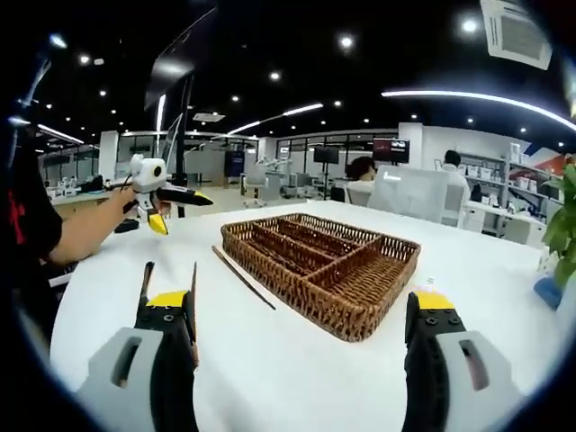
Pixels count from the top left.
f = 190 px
Is the surface at (382, 155) nearer the camera than the surface at (258, 192), or is it the reverse?
The surface at (382, 155)

Is the surface at (369, 289) nearer the camera than the surface at (254, 117), or is it the reverse?
The surface at (369, 289)

Tell me how far into the scene the surface at (451, 242) sits, measured from the camera. (in millimeters)
476 mm

How far from the camera would you say the surface at (306, 292) is? (in millimeters)
209 mm

Tell me the distance between the surface at (254, 117) and the surface at (382, 155). (in millimeters)
4043 mm

Is the camera more than 1000 mm away from the surface at (184, 232)? Reply YES or NO.
NO

Let me check the distance from the surface at (451, 242) to the surface at (184, 232). (in millimeters)
833 mm

